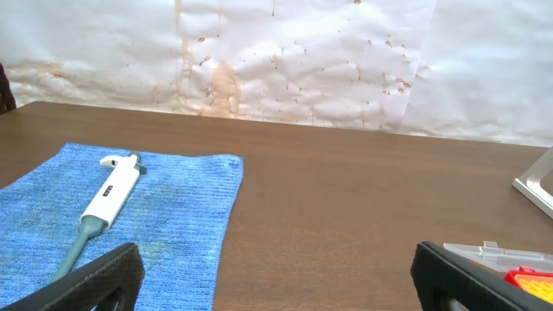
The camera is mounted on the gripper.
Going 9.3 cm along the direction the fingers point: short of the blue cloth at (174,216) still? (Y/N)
Y
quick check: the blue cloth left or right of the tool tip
Left
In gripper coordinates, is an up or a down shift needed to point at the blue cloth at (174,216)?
Down
